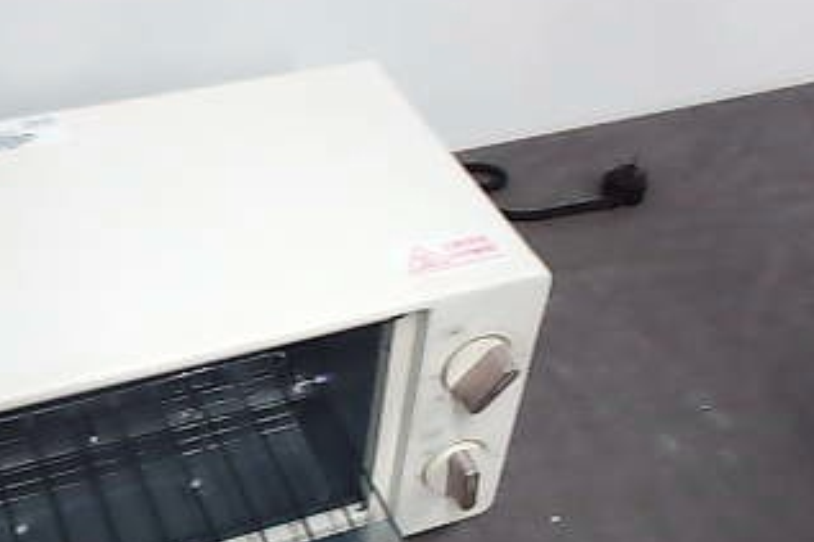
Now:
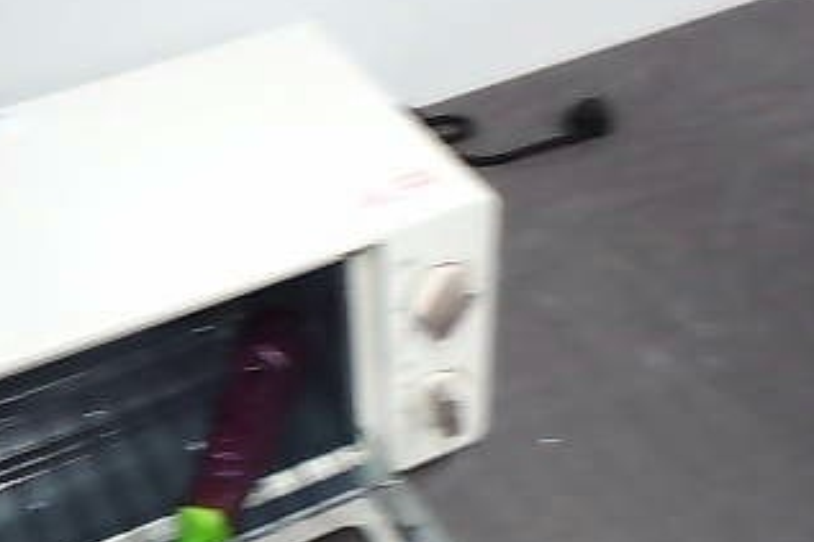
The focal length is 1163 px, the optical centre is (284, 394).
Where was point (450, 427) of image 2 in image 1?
[468, 500]
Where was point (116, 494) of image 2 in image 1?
[109, 528]
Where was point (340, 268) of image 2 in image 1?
[379, 329]
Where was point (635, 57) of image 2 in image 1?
[672, 128]
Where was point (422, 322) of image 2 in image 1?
[456, 392]
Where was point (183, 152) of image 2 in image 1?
[225, 187]
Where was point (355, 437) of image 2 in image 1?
[366, 498]
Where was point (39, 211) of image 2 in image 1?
[69, 232]
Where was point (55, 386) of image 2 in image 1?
[55, 405]
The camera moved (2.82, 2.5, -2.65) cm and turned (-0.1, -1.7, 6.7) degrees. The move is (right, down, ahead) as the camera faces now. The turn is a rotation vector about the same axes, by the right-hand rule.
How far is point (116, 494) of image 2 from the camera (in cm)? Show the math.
Match in image 1: (109, 528)
Lens distortion: small
Corrected for the turn = (109, 528) rotated by (0.1, 1.7, -6.7) degrees = (161, 543)
Parallax in y = 543 − 494 = 49 px
Pixels from centre = 543 − 394 = 149 px
Depth = (focal length × move down − pixels from centre × move ahead) / parallax = (1163 × 2.5 − 149 × (-2.65)) / 49 = (2907.5 − (-394.85)) / 49 = 3302.35 / 49 = 67.4 cm
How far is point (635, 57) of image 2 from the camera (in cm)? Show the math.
Match in image 1: (672, 128)
Lens distortion: small
Corrected for the turn = (672, 128) rotated by (0.1, 1.7, -6.7) degrees = (677, 77)
Parallax in x = 677 − 635 = 42 px
Pixels from centre = 677 − 284 = 393 px
Depth = (focal length × move right − pixels from centre × move ahead) / parallax = (1163 × 2.82 − 393 × (-2.65)) / 42 = (3279.66 − (-1041.45)) / 42 = 4321.11 / 42 = 102.9 cm
